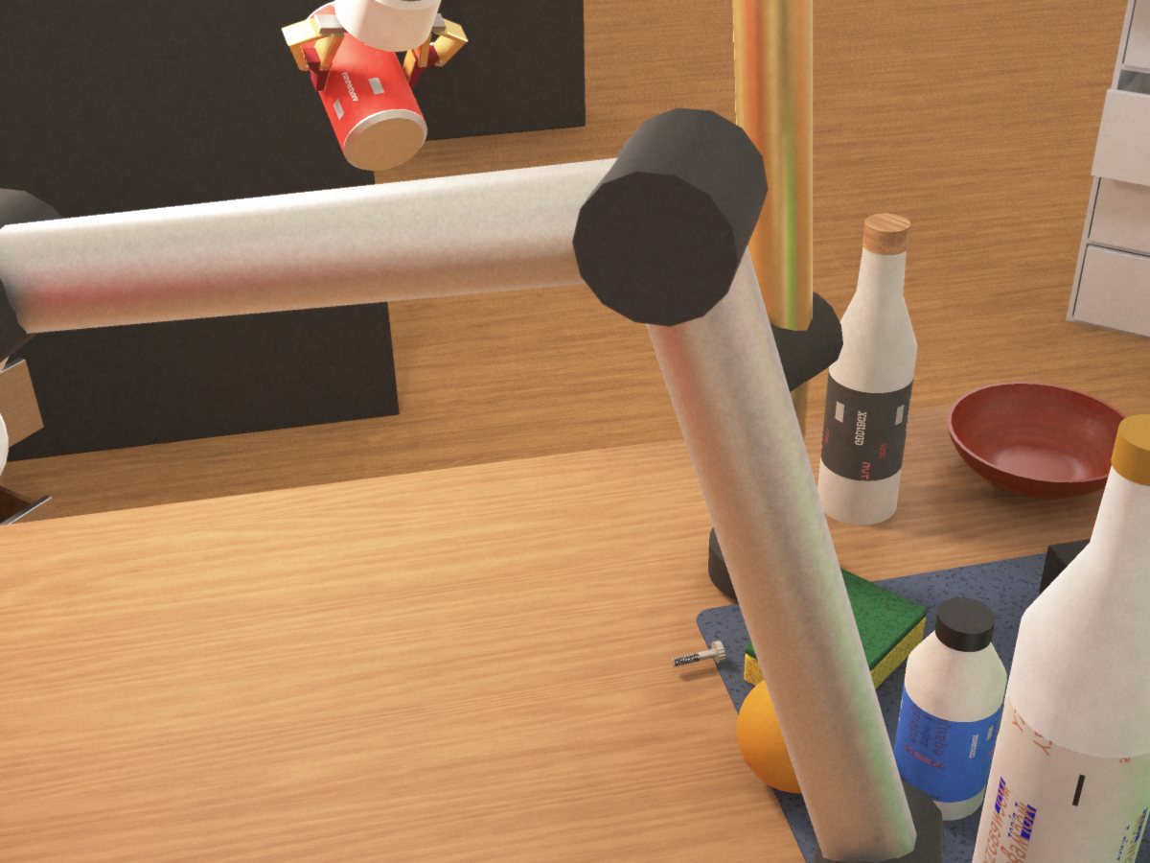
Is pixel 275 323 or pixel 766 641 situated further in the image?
pixel 275 323

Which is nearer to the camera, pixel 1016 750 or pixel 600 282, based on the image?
pixel 600 282

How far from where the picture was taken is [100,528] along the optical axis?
1044 millimetres

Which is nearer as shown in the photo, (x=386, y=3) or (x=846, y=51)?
(x=386, y=3)

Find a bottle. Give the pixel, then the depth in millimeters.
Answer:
(870, 384), 963 millimeters

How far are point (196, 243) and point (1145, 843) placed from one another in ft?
2.002

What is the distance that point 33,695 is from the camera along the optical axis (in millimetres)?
893

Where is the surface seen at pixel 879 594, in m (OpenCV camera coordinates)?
(0.202, 0.108, 0.913)

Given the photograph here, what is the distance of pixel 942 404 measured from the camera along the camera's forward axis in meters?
2.387

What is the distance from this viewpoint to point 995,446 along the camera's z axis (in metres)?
1.105

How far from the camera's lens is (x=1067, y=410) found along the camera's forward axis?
1111 mm

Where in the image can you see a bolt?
[702, 655]

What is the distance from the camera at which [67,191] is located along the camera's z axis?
207.0cm

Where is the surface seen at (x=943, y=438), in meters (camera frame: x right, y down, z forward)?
(0.300, 0.006, 1.124)

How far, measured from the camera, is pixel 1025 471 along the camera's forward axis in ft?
3.528

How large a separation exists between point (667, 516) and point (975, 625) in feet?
1.124

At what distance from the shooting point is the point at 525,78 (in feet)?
11.326

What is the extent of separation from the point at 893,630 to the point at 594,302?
1.896 meters

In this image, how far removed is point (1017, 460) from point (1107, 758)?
1.608 ft
